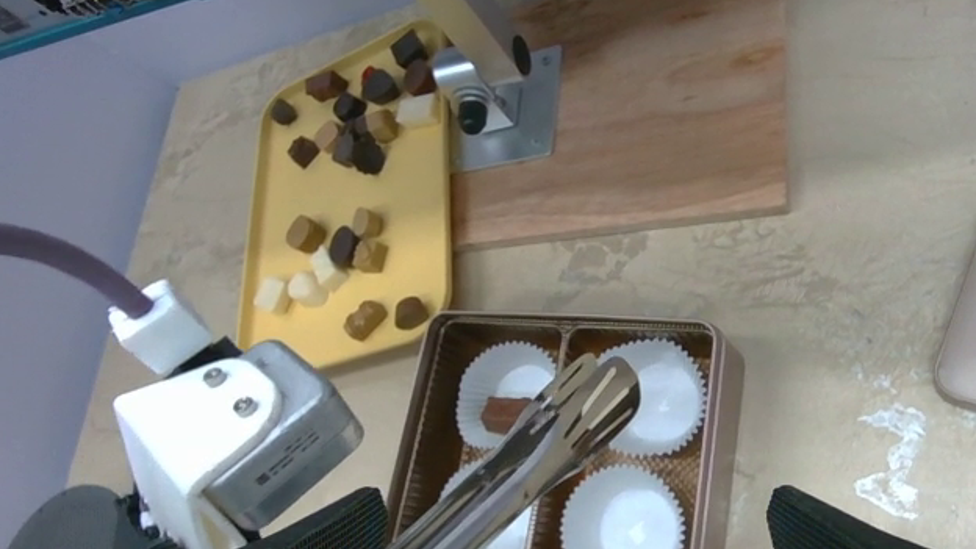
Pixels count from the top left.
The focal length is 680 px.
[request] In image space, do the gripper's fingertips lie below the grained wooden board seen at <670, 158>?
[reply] Yes.
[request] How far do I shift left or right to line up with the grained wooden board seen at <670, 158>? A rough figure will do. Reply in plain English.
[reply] That's 63 millimeters right.
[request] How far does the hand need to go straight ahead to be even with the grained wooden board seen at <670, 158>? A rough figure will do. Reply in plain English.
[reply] 341 millimeters from the fingertips.
